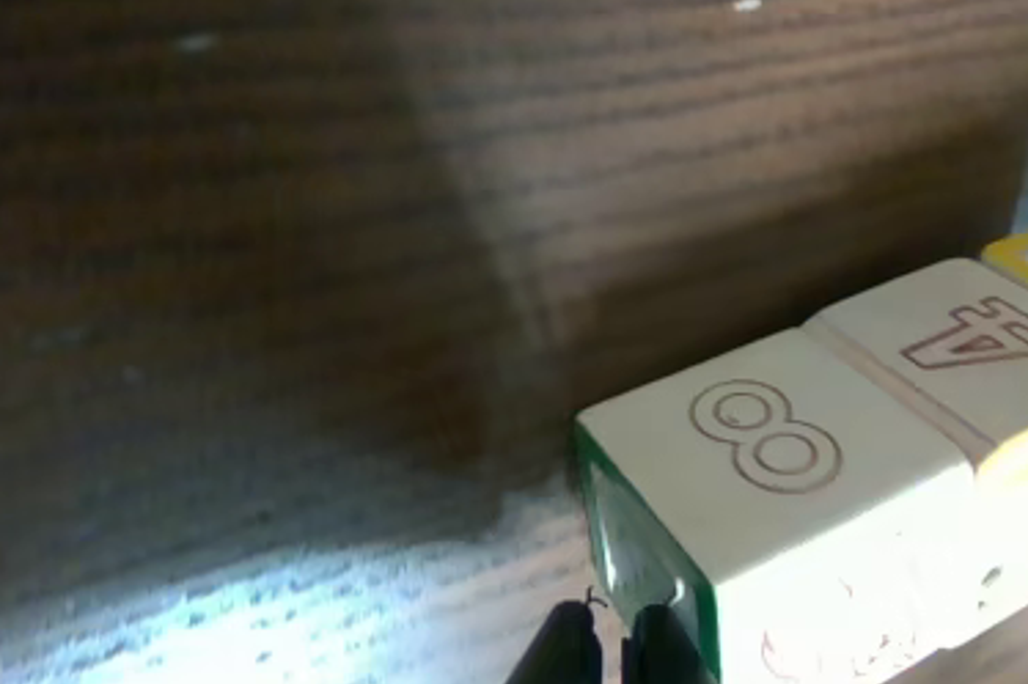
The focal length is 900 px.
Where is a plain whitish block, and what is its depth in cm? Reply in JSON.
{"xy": [776, 484], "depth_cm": 8.6}
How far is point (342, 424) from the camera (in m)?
0.082
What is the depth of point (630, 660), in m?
0.084
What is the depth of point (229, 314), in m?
0.071
